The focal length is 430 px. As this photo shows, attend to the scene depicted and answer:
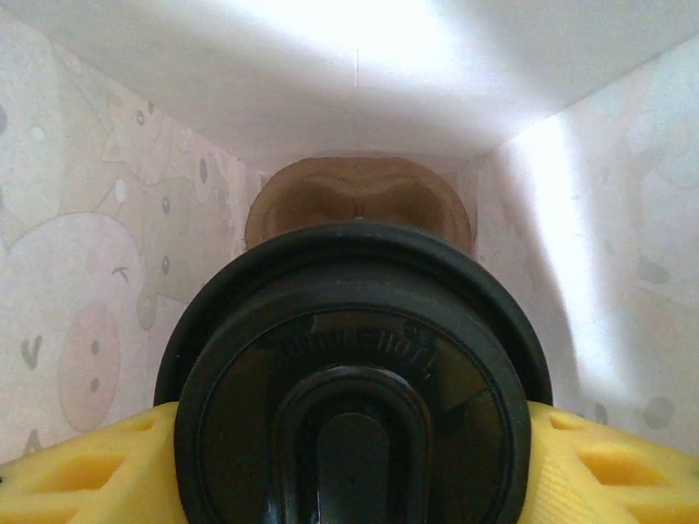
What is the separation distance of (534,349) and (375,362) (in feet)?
0.121

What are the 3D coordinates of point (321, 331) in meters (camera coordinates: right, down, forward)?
(-0.005, 0.011, 0.077)

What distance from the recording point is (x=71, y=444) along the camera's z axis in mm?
73

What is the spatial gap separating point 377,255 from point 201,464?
0.053 metres

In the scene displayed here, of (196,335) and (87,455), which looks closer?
(87,455)

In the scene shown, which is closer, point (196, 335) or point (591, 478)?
point (591, 478)

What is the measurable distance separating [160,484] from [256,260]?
4.5 cm

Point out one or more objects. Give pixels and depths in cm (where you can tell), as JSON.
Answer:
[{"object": "pastel pig-printed paper bag", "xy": [75, 273]}, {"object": "takeout coffee", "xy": [352, 360], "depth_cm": 7.7}]

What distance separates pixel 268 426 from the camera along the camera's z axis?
0.079m

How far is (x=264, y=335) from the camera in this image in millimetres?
77

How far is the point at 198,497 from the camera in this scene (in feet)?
0.263

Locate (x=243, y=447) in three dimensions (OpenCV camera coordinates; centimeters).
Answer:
(-2.0, 3.3, 7.9)

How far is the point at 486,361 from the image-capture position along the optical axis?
7.6cm

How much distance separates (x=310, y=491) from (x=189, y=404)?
0.027m

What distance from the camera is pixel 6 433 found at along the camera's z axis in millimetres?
82

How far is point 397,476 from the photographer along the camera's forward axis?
0.078m

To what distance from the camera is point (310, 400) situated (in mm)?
76
